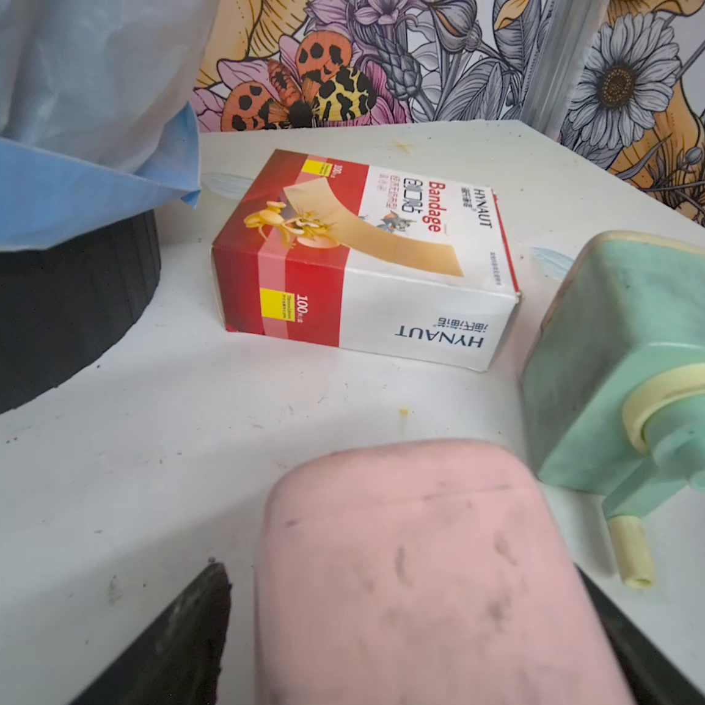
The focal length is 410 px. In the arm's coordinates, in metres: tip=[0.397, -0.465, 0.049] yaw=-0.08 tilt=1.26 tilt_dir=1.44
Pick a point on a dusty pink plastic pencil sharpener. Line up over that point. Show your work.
Dusty pink plastic pencil sharpener: at (424, 648)
Spot straight below the gripper: (394, 587)
Gap right in the image ≈ -0.002 m
Gap up in the image ≈ -0.018 m
Image right, in the arm's axes = (cos(yaw), sin(yaw)) = (cos(-0.08), sin(-0.08)) = (0.997, -0.080)
Image up, in the arm's axes = (-sin(yaw), cos(yaw)) = (0.080, 0.997)
Move = gap right × image right + gap up × image up = -0.002 × (0.997, -0.080) + (-0.018) × (0.080, 0.997) = (-0.003, -0.018) m
New position = tip + move = (0.397, -0.465) + (-0.003, -0.018) = (0.394, -0.483) m
Length of the move = √((-0.003)² + (-0.018)²) = 0.018 m
Already lined up (within 0.02 m)? 0.018 < 0.02, so yes
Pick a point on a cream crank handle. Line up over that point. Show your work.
Cream crank handle: at (632, 554)
Spot straight below the gripper: (394, 587)
Gap right in the image ≈ 0.084 m
Gap up in the image ≈ 0.022 m
Image right, in the arm's axes = (cos(yaw), sin(yaw)) = (cos(-0.08), sin(-0.08)) = (0.997, -0.080)
Image up, in the arm's axes = (-sin(yaw), cos(yaw)) = (0.080, 0.997)
Move = gap right × image right + gap up × image up = 0.084 × (0.997, -0.080) + 0.022 × (0.080, 0.997) = (0.086, 0.015) m
New position = tip + move = (0.397, -0.465) + (0.086, 0.015) = (0.483, -0.450) m
Length of the move = √(0.086² + 0.015²) = 0.087 m
Already lined up (within 0.02 m)? 0.087 ≥ 0.02, so no
